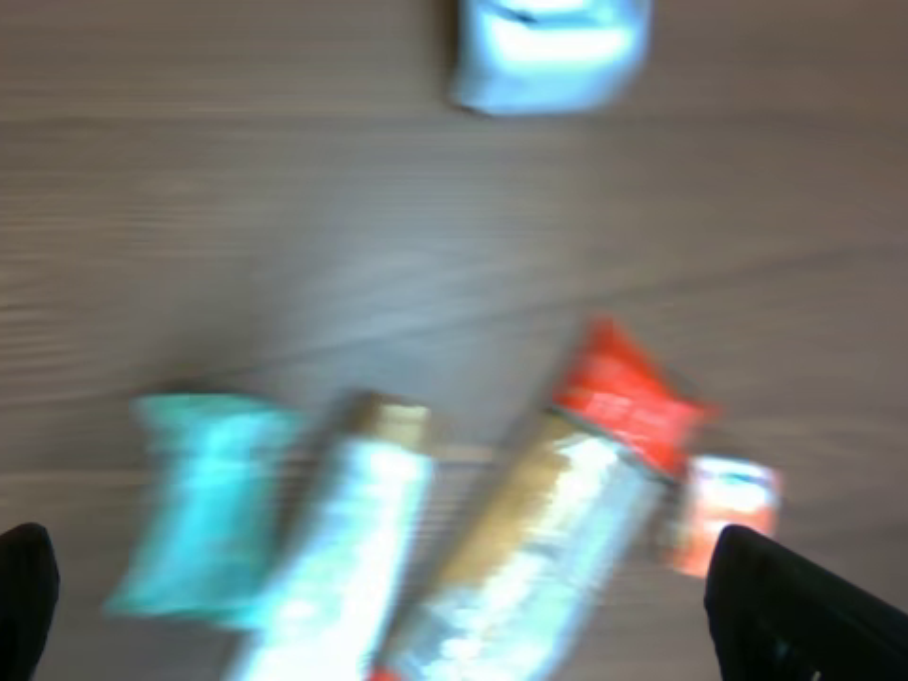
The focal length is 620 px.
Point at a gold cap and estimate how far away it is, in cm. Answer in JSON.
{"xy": [394, 419], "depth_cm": 33.3}
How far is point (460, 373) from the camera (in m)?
0.388
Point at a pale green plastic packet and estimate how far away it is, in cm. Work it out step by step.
Pixel: (222, 436)
Edge pixels: (187, 617), (219, 394)
Span in pixels = √((219 − 187)² + (617 − 394)²) = 225 px
Real span ≈ 12.3 cm
Depth = focal length × real span / span in pixels = 620 × 12.3 / 225 = 33.9 cm
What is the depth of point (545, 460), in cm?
36.7
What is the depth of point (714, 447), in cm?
40.8
